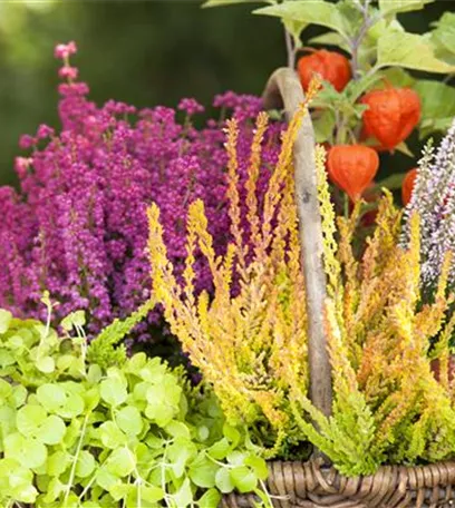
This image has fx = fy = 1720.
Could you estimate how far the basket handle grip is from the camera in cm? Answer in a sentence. The z-distance from the camera to the basket handle grip is 98 cm.
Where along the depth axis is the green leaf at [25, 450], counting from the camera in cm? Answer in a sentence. The photo places the green leaf at [25, 450] at a depth of 95 cm.
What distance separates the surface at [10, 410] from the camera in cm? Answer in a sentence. Relative to the camera, the surface at [10, 410] sits at a depth of 98 cm.
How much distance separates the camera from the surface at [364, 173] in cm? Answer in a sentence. From where the picture was taken, the surface at [364, 173] is about 113 cm away.
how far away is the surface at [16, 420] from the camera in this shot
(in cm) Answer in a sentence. The depth of the surface at [16, 420] is 97 cm.
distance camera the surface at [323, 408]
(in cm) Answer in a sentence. The surface at [323, 408] has a depth from the camera of 96 cm.
